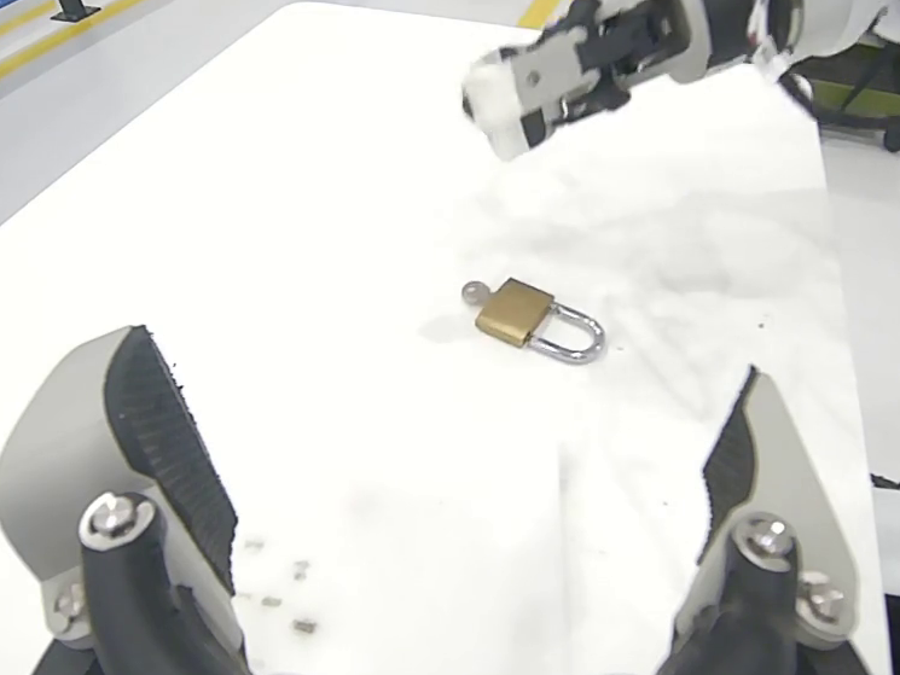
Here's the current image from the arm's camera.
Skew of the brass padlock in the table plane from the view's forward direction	66 degrees
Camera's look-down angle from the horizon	50 degrees
